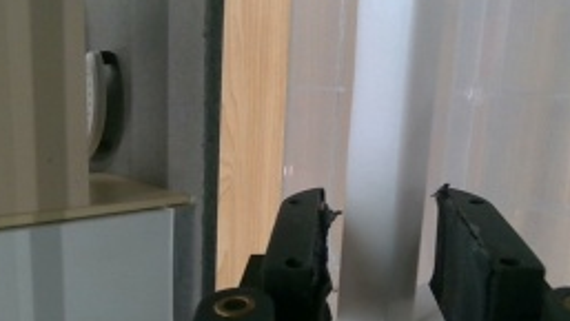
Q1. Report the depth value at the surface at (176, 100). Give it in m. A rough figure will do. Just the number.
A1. 1.6

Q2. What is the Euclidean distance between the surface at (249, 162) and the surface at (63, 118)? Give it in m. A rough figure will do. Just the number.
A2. 1.0

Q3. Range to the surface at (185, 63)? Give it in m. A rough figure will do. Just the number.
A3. 1.6

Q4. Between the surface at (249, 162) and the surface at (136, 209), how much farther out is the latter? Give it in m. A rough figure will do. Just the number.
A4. 1.0

